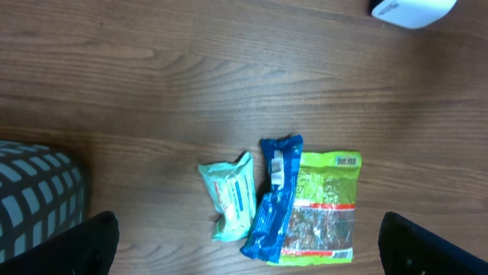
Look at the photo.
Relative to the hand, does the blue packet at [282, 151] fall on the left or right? Pretty sure it's right.
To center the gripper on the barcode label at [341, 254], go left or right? Looks like right.
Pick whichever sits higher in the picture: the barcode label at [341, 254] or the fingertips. The fingertips are higher in the picture.
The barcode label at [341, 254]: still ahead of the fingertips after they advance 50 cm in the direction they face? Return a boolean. False
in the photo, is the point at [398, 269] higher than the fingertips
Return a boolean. False.
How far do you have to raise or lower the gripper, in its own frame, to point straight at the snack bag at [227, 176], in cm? The gripper's vertical error to the snack bag at [227, 176], expressed in its own frame, is 13 cm down.
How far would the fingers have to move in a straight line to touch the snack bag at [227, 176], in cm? That's about 25 cm.
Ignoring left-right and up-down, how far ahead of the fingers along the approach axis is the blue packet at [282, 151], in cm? About 24 cm, forward only.
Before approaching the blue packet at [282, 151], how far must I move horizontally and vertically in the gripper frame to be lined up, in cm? It's 5 cm to the right and 10 cm down.
